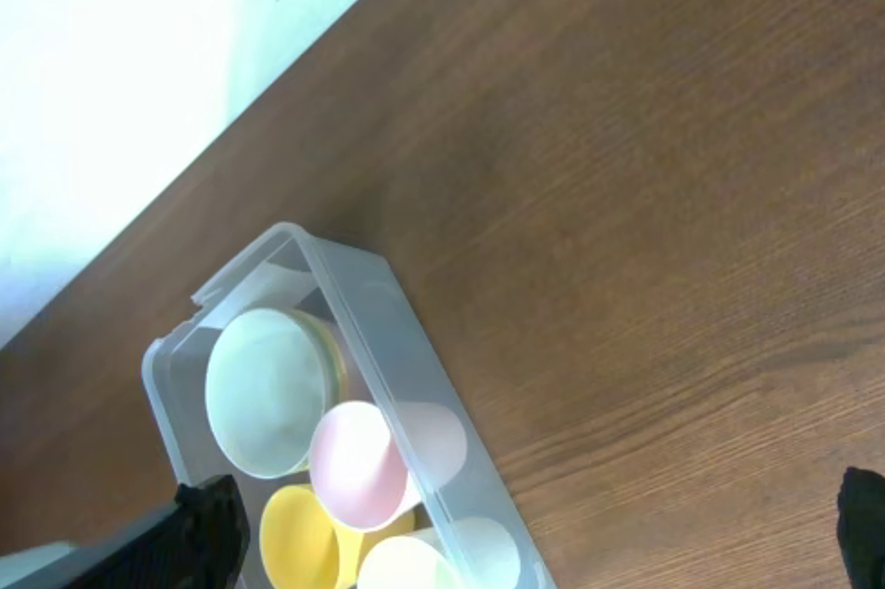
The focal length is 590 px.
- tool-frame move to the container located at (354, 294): left by 11.7 cm, down by 9.3 cm and forward by 28.2 cm
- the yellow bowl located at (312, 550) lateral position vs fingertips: left by 14.2 cm
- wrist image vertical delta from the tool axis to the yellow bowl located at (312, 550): down by 24.0 cm
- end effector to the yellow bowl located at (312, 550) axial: 20.4 cm
